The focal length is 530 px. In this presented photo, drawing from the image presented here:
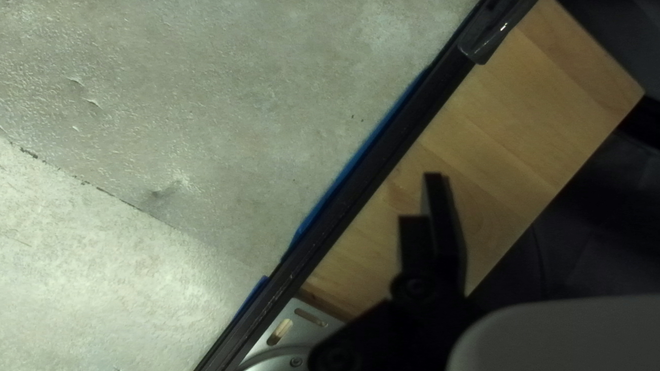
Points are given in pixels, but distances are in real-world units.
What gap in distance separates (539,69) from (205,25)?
23.6cm

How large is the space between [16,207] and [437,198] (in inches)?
13.18

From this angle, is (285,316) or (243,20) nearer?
(243,20)

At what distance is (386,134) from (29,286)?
0.897 ft

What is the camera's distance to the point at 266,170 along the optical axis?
1.245ft

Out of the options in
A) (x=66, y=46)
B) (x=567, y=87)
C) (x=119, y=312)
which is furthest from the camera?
(x=119, y=312)

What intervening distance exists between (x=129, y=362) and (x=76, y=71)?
0.227 metres

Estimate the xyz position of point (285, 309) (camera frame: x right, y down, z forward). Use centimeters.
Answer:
(-3.3, 9.5, 41.1)

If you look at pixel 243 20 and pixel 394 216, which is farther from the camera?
pixel 394 216

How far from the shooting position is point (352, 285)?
42.5cm

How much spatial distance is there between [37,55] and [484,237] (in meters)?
0.340

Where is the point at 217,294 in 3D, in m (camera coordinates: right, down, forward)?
(-0.085, 0.084, 0.414)

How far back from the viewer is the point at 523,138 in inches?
15.58

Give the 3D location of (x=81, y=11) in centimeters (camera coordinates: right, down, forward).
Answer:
(-14.7, -10.4, 32.7)

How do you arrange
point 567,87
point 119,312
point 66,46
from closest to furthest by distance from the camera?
1. point 66,46
2. point 567,87
3. point 119,312

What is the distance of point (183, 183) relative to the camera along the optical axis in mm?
376

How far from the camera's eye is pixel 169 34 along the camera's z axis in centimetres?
33.8

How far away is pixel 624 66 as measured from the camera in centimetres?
38.5

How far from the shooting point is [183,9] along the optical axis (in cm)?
33.2

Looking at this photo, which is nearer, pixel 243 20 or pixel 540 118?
pixel 243 20

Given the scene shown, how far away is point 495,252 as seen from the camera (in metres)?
0.434

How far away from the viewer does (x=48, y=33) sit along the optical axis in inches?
13.00

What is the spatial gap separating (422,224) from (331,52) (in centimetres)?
24.2
